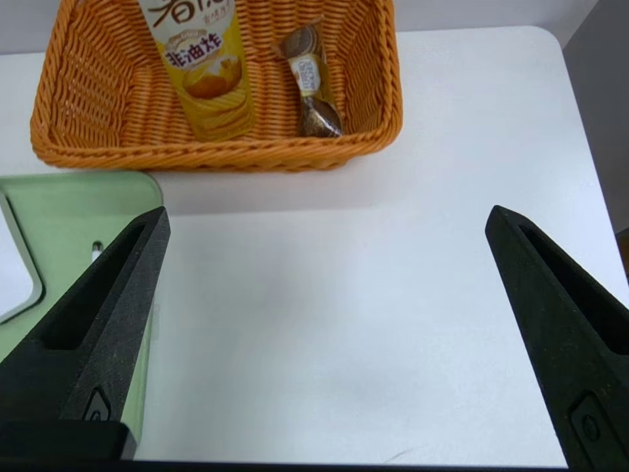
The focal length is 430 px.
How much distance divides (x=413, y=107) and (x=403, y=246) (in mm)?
149

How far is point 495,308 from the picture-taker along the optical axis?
358 mm

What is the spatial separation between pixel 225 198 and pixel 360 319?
16.6 centimetres

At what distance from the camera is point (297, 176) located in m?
0.403

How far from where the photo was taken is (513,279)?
108 mm

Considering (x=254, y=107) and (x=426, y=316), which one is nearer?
(x=426, y=316)

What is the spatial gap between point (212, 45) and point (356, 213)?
0.183m

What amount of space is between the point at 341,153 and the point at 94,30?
278 millimetres

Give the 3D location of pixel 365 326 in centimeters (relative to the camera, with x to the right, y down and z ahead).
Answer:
(4.2, 7.4, 35.3)

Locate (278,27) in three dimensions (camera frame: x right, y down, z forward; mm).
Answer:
(-36, -205, 418)

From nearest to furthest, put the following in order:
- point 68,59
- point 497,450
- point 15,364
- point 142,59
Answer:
point 15,364, point 497,450, point 68,59, point 142,59

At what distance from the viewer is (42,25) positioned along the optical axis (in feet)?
1.423

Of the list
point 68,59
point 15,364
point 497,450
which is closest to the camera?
point 15,364

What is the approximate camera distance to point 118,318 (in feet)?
0.268

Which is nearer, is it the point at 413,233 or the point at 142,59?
the point at 413,233

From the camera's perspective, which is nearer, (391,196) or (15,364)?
(15,364)

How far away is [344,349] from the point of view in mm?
347

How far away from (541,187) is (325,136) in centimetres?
20.2

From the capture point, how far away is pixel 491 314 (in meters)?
0.356

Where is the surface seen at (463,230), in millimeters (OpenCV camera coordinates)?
(131, -5, 383)

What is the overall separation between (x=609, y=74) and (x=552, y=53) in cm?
30.5

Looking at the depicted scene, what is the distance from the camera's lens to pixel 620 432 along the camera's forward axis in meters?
0.070

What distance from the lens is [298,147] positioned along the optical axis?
313 mm
